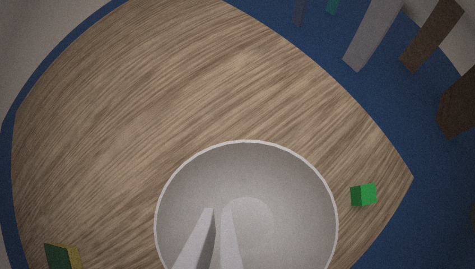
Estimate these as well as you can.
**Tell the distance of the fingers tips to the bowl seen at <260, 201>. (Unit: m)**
0.110 m

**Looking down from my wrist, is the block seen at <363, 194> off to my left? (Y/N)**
N

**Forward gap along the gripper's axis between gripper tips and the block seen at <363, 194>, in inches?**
2.5 in

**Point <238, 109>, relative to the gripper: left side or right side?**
right

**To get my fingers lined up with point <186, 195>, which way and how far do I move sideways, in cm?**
4.3 cm to the left

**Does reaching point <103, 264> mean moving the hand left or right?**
left

